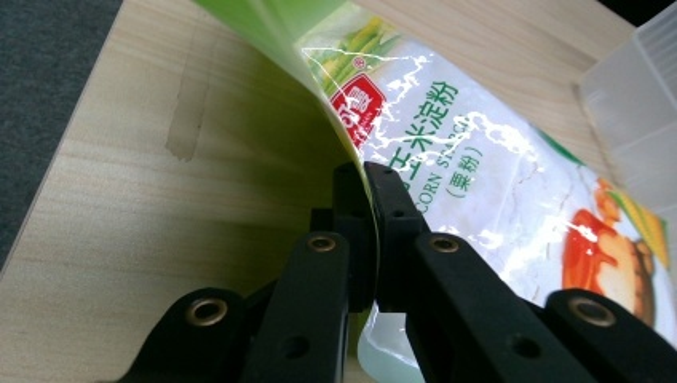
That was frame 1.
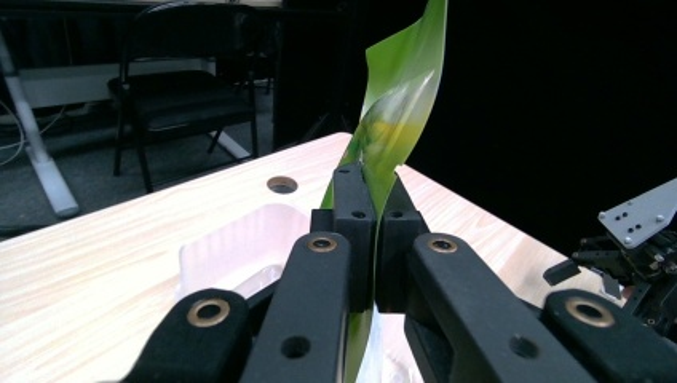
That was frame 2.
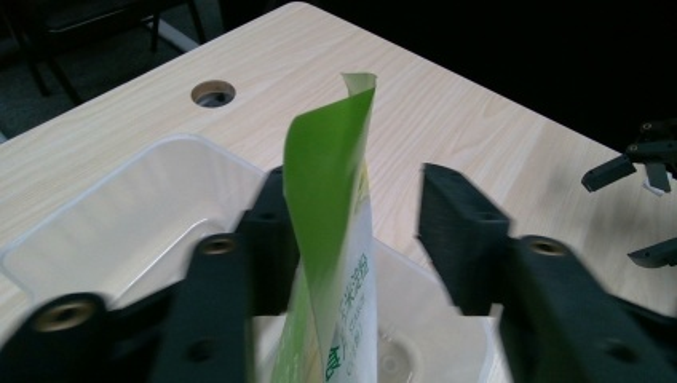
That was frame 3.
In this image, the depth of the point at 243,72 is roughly 0.43 metres.
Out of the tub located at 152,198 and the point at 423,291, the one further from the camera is the tub located at 152,198.
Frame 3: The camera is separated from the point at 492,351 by 0.17 metres.
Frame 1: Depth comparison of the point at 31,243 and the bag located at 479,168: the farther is the bag located at 479,168.
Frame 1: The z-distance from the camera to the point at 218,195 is 0.12 metres.
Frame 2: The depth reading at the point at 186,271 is 0.32 metres.
